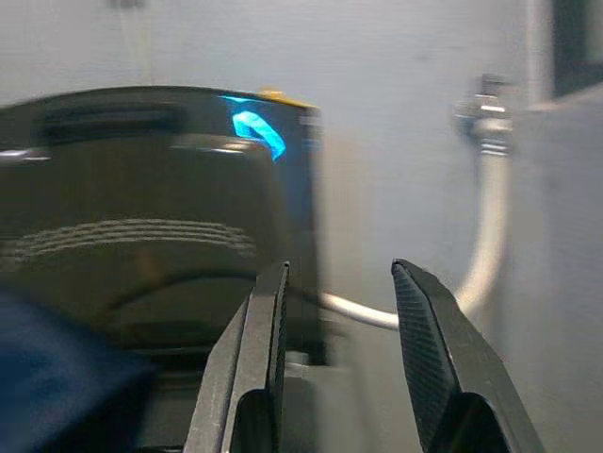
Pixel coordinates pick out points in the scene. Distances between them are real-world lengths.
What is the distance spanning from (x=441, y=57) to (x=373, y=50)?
0.099 metres

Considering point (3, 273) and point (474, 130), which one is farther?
point (474, 130)

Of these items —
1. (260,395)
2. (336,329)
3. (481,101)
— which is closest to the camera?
(260,395)

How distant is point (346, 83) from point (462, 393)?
0.552 metres

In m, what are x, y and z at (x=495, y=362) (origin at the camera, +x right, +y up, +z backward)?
(0.037, -0.027, -0.073)

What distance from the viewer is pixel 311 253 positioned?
401 millimetres

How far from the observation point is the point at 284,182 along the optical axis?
1.311ft

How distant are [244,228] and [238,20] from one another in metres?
0.347

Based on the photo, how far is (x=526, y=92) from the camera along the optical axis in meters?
0.550

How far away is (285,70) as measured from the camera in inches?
22.33

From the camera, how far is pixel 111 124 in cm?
40.1

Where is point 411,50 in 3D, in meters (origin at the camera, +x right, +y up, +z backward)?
(0.161, 0.253, -0.560)

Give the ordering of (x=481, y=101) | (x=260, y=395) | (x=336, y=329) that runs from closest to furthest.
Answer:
1. (x=260, y=395)
2. (x=336, y=329)
3. (x=481, y=101)

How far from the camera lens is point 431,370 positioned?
7.9cm

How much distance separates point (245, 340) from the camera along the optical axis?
0.254ft

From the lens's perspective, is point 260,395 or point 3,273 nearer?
point 260,395

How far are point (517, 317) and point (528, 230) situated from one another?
12.7cm

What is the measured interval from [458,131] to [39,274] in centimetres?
57.1

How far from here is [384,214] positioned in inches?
22.14

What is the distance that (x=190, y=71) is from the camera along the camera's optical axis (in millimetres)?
566

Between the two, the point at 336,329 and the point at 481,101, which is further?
the point at 481,101

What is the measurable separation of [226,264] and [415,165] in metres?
0.317

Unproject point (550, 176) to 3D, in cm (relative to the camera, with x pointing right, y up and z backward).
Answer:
(34.7, 6.4, -53.0)
